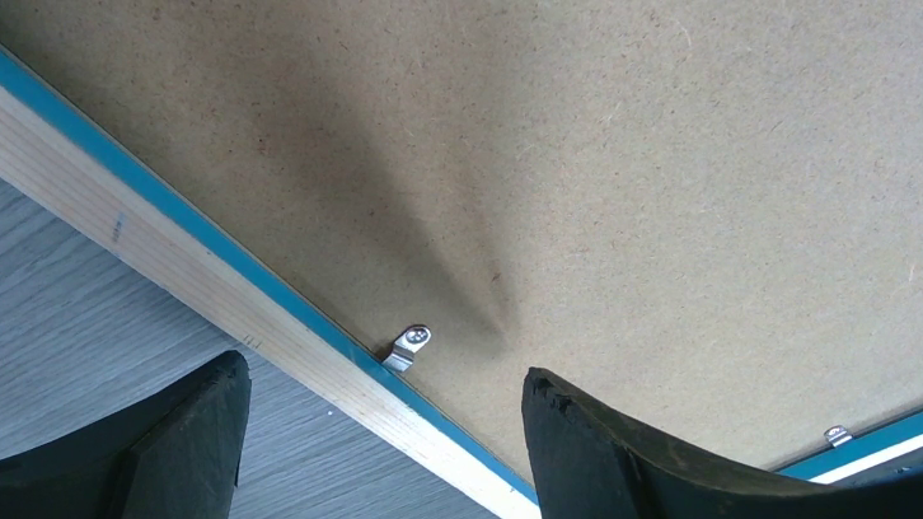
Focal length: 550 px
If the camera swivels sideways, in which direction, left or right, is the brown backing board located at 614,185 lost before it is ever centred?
left

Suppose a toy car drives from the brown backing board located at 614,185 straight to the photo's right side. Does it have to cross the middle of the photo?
no

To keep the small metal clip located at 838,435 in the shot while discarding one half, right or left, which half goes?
left

